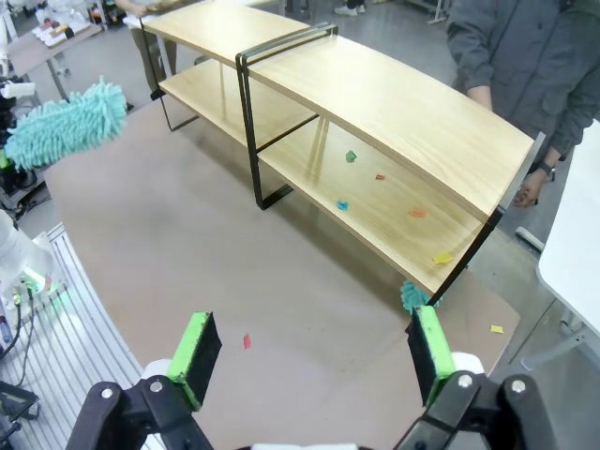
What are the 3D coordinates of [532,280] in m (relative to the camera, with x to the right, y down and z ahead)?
(1.308, 0.277, 1.580)

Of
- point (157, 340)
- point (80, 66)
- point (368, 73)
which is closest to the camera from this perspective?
point (368, 73)

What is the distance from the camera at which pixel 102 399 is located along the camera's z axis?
7.9 cm

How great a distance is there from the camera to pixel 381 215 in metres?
0.54

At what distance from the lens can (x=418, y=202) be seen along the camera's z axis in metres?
0.55

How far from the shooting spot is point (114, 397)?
0.266 ft

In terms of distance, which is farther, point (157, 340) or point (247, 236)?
point (247, 236)

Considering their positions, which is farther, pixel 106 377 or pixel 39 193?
pixel 39 193

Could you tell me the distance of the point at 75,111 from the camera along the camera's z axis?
18.33 inches

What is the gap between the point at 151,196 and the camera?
2.515 feet

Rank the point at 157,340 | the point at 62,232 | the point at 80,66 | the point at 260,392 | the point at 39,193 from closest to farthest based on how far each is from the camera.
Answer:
1. the point at 260,392
2. the point at 157,340
3. the point at 62,232
4. the point at 39,193
5. the point at 80,66

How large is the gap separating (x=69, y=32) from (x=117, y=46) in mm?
2084

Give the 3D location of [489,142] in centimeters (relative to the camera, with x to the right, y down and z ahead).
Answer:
(24.1, -11.4, 37.5)

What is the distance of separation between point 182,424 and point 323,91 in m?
0.42

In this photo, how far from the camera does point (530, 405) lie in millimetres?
70

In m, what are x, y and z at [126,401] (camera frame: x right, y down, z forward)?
(-0.053, 0.052, 0.085)

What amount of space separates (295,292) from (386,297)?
17.4 centimetres

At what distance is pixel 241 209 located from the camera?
0.74 m

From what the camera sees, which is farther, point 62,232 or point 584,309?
point 62,232

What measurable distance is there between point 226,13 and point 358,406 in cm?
81.9

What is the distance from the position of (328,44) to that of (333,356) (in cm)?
53.6

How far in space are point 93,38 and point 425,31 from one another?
4.36 meters

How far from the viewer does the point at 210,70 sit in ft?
2.63
